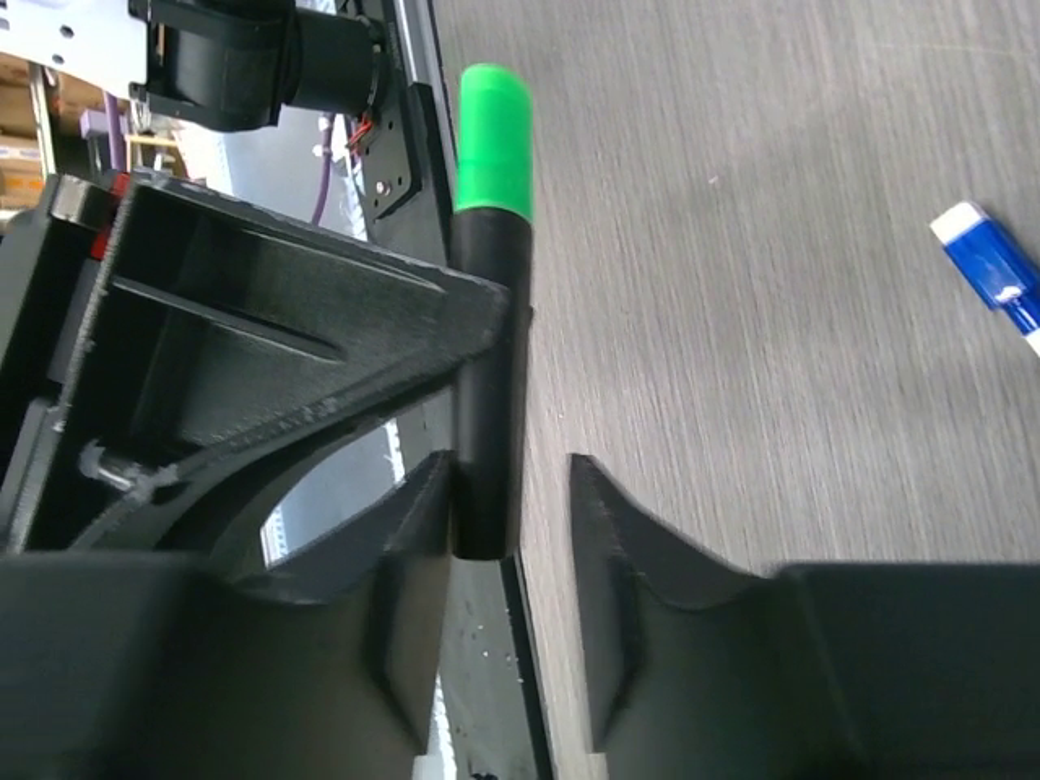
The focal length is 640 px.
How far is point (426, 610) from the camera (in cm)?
9.1
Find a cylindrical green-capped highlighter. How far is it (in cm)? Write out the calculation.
Position in the image: (493, 236)
Edge pixels: (491, 65), (491, 559)
Size in pixels = 559 − 65 = 494 px
Actual size ≈ 10.4 cm
Distance from the camera = focal length × actual size / size in pixels = 640 × 10.4 / 494 = 13.5 cm
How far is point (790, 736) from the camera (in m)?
0.032
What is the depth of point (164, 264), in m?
0.135
